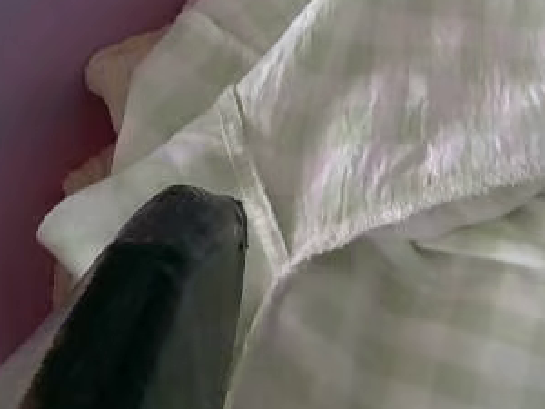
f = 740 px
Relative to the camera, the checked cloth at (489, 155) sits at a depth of 21 centimetres.
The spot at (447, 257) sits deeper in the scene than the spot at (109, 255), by 13 centimetres.
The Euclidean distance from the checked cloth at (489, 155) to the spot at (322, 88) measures 5 centimetres.
